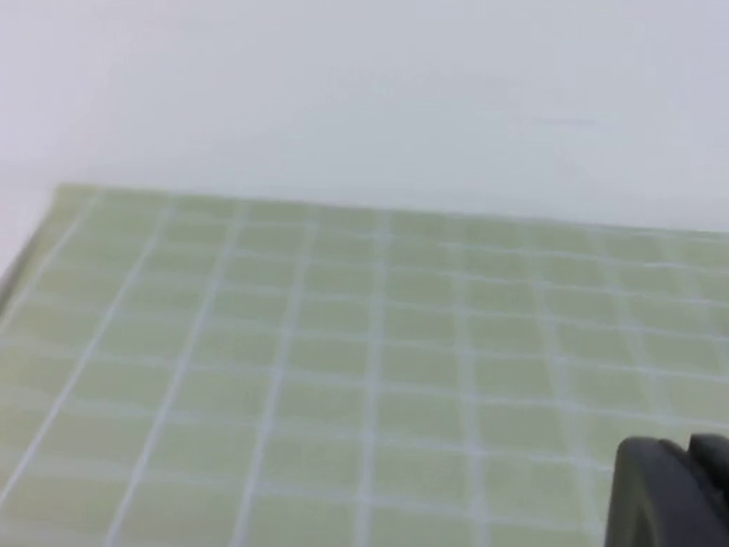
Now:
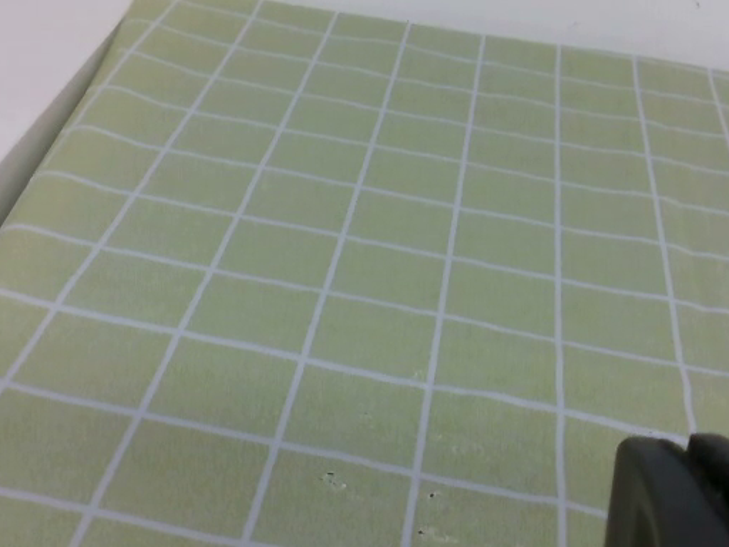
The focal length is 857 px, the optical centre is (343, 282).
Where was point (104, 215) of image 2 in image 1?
[30, 433]
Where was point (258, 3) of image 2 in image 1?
[170, 198]
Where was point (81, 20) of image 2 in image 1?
[0, 234]
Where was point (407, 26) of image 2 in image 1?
[312, 202]
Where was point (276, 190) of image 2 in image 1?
[199, 383]
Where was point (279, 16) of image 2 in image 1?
[191, 207]
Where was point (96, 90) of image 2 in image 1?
[17, 303]
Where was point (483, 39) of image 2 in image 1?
[385, 211]
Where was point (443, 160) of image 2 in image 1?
[356, 332]
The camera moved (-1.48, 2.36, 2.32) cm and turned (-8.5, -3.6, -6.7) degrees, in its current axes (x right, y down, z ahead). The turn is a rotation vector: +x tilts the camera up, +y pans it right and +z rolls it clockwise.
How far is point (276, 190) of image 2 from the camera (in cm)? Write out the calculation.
In image 1: (199, 383)
Lens distortion: small
Without the rotation = (199, 383) rotated by (8.5, 3.6, 6.7) degrees = (251, 241)
Shift in y = 241 - 190 = 51 px
Pixels from centre = 241 - 282 = -41 px
Depth = (focal length × move down - pixels from centre × move ahead) / shift = (857 × 2.36 - (-41) × 2.32) / 51 = (2022.52 - (-95.12)) / 51 = 2117.64 / 51 = 41.5 cm
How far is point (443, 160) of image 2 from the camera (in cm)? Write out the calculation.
In image 1: (356, 332)
Lens distortion: small
Without the rotation = (356, 332) rotated by (8.5, 3.6, 6.7) degrees = (412, 209)
Shift in y = 209 - 160 = 49 px
Pixels from centre = 209 - 282 = -73 px
Depth = (focal length × move down - pixels from centre × move ahead) / shift = (857 × 2.36 - (-73) × 2.32) / 49 = (2022.52 - (-169.36)) / 49 = 2191.88 / 49 = 44.7 cm
